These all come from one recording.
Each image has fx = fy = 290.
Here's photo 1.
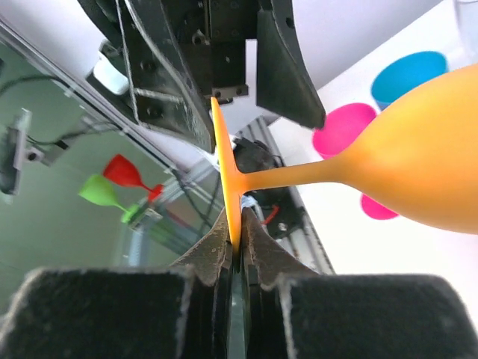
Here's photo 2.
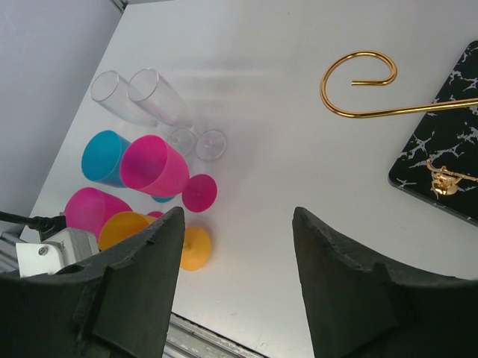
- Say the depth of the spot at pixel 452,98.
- 430 millimetres
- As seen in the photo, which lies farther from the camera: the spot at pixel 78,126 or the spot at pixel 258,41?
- The spot at pixel 78,126
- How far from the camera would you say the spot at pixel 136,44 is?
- 775 millimetres
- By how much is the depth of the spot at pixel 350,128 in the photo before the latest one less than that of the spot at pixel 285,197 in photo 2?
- 110 millimetres
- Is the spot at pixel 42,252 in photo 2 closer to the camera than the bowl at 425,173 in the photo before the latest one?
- No
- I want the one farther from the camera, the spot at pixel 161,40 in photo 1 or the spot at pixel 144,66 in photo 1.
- The spot at pixel 144,66 in photo 1
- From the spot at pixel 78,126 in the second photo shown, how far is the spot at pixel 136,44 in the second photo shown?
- 267 millimetres
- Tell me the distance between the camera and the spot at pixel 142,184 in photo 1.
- 902 millimetres
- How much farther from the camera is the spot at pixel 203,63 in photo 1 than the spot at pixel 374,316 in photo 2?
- 153 millimetres
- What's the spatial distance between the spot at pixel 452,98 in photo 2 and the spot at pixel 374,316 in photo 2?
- 490 millimetres
